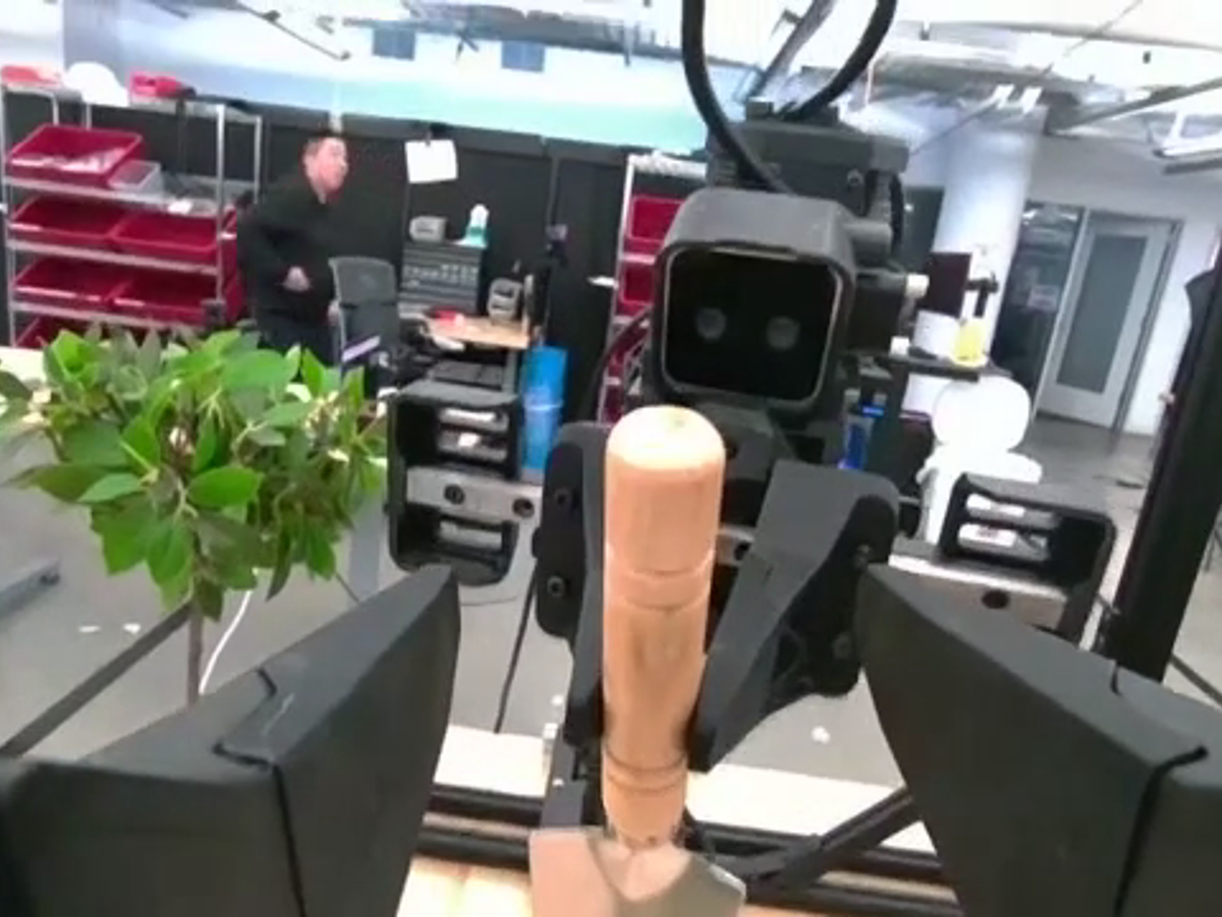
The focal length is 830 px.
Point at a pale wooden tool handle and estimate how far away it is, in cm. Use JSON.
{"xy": [665, 447], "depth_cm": 11.2}
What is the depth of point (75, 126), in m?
4.527
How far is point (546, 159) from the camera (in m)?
4.644
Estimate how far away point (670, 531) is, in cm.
11.6
